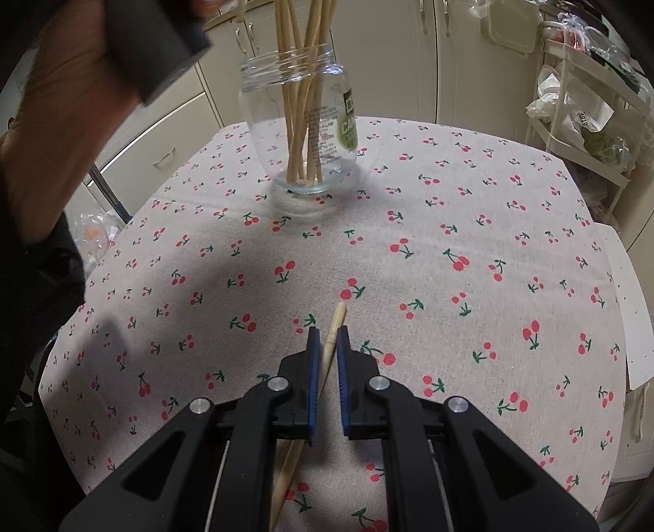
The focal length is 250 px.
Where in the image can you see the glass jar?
(301, 123)

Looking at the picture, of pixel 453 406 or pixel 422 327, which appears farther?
pixel 422 327

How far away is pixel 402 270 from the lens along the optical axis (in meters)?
0.15

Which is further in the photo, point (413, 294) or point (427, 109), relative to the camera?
point (427, 109)

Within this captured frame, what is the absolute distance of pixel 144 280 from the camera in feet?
0.59

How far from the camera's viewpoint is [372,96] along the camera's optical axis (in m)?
0.78

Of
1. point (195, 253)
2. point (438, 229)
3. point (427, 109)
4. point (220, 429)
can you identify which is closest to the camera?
point (220, 429)

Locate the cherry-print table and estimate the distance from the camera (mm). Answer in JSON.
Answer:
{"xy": [450, 213], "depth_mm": 169}

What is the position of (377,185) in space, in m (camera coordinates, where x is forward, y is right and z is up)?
(0.198, 0.040, 0.073)

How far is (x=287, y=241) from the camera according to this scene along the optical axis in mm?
177

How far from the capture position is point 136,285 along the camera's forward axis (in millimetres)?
178

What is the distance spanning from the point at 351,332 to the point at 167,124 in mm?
1304

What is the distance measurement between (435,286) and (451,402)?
0.08 m

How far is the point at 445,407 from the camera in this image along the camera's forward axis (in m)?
0.07

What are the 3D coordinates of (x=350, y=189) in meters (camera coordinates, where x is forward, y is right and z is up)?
(0.201, 0.018, 0.070)

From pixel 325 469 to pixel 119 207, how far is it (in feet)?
3.06

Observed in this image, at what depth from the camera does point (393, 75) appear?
0.67 m

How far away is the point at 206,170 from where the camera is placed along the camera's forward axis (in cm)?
26.8

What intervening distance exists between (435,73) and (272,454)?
0.98 meters
